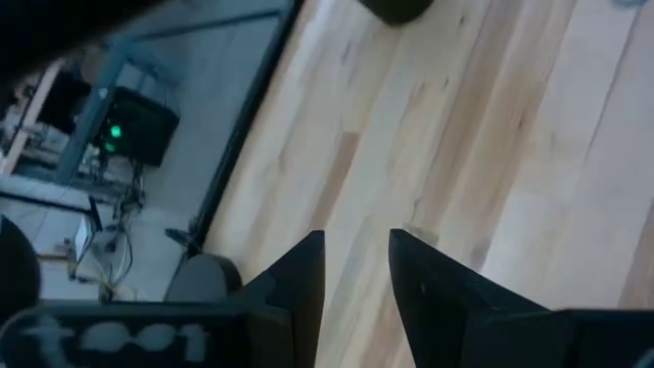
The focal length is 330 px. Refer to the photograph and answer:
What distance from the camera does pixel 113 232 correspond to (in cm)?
290.8

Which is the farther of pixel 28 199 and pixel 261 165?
pixel 28 199

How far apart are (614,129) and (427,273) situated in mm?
273

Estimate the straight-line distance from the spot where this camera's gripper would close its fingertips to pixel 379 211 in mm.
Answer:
252

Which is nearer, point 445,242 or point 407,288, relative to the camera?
point 407,288

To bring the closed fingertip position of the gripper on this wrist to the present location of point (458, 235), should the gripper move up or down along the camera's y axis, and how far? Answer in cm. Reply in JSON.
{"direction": "down", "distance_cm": 2.5}

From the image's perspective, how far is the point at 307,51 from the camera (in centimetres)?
51.8

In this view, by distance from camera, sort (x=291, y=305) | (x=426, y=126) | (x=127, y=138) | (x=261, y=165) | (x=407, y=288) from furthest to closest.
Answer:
(x=127, y=138)
(x=261, y=165)
(x=426, y=126)
(x=407, y=288)
(x=291, y=305)

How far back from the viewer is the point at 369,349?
32.0 centimetres

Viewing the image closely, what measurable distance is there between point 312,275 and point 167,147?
3.060 meters

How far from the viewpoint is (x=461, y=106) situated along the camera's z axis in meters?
0.335

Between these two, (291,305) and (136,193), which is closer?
(291,305)

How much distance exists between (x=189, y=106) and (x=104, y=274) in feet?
5.328

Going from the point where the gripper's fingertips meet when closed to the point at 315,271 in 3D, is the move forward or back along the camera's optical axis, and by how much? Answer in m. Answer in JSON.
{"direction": "back", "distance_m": 0.031}

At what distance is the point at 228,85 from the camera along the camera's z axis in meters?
2.486

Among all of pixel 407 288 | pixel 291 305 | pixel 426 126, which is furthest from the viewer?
pixel 426 126

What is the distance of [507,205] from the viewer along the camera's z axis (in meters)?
0.283

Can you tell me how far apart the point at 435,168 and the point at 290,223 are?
0.648 feet

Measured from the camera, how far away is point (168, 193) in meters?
2.571

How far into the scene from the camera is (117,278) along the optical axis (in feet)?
8.781

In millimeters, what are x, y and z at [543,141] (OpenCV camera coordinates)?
(182, -39, 280)

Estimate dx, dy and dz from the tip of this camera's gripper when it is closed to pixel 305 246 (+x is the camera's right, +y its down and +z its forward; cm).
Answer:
(-1.7, -0.3, -1.9)

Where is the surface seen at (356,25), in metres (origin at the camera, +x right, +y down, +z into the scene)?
(0.038, -0.231, 0.468)

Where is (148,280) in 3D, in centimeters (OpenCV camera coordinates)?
(-130.5, 67.4, 237.4)

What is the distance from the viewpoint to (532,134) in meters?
0.286

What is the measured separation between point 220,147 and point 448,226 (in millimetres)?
2182

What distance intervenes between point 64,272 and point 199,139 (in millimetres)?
1898
